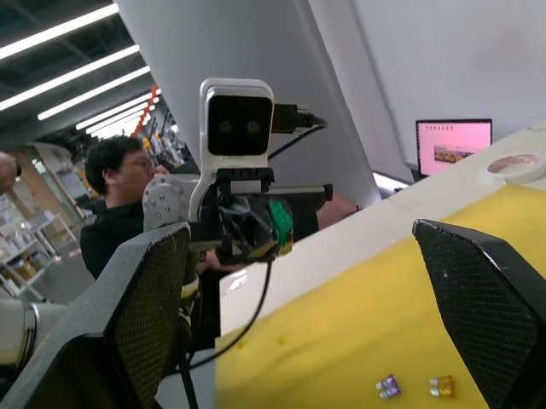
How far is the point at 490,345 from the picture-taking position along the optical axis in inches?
2.78

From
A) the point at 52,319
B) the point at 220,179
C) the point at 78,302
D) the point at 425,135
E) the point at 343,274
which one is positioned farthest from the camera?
the point at 425,135

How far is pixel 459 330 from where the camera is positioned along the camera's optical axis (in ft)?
0.270

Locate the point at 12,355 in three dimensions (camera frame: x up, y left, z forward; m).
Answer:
(-0.130, 0.225, 0.280)

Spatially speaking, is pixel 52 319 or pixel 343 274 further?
pixel 343 274

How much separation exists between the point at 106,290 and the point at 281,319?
432mm

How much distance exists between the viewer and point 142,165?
101.8cm

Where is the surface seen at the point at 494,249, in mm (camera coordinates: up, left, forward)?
(-10, -49, 74)

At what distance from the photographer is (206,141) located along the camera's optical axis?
0.222 m

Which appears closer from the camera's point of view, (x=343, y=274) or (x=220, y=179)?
(x=220, y=179)

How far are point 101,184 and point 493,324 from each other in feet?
3.605

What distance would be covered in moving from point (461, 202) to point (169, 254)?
59.5cm

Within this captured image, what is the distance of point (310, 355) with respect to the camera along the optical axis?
0.385m

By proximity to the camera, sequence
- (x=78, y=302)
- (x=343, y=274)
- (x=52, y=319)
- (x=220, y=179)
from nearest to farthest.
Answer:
(x=78, y=302), (x=220, y=179), (x=52, y=319), (x=343, y=274)

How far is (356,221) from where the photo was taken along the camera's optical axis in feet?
2.233

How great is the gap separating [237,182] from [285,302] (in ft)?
1.089

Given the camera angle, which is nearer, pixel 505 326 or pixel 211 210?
pixel 505 326

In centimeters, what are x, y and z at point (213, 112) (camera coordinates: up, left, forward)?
(5.8, 4.0, 21.3)

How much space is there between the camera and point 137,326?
2.61 inches

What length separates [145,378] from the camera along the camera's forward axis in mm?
68

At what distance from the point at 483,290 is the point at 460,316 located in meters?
0.013

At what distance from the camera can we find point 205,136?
0.724 ft

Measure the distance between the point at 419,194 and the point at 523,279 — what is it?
2.132ft
